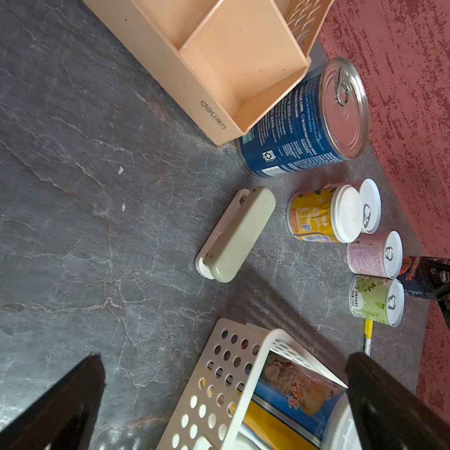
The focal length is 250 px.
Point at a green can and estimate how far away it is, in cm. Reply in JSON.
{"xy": [376, 294], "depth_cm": 42.0}
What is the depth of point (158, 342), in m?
0.231
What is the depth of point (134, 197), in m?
0.220
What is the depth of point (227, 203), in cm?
28.4
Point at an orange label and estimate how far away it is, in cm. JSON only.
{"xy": [311, 222], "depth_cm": 31.9}
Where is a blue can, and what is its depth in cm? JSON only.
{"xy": [311, 132], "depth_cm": 22.1}
